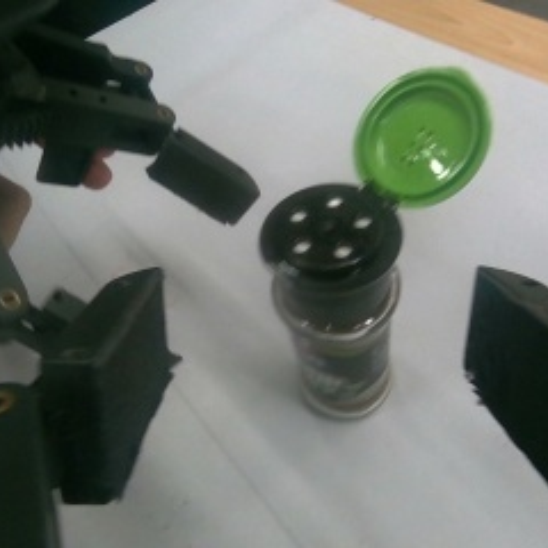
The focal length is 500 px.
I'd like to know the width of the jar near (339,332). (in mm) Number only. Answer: 38
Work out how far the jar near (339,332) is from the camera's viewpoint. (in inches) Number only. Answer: 6.0
